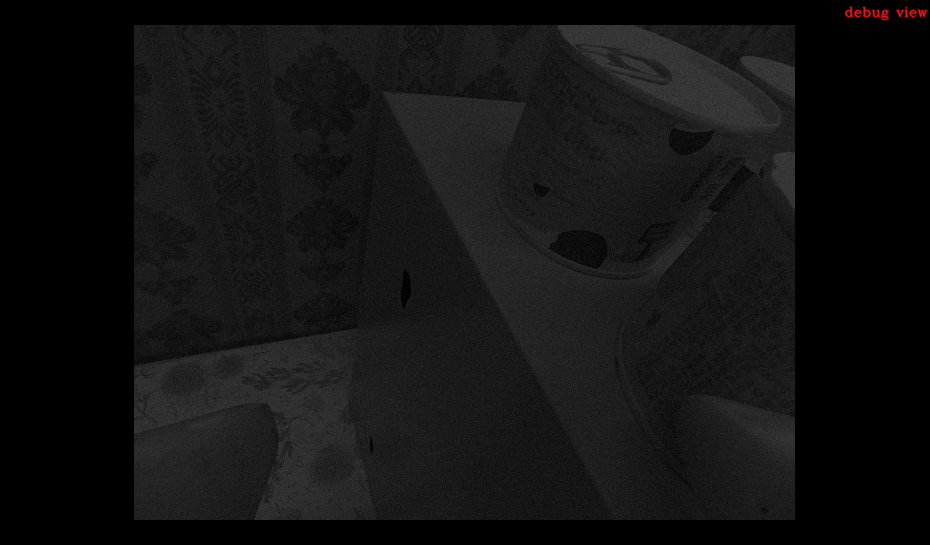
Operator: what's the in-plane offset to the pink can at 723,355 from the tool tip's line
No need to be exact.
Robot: right: 5cm, then up: 2cm
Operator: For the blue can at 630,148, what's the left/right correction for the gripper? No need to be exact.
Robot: right: 4cm
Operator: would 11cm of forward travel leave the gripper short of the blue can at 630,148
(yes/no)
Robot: no
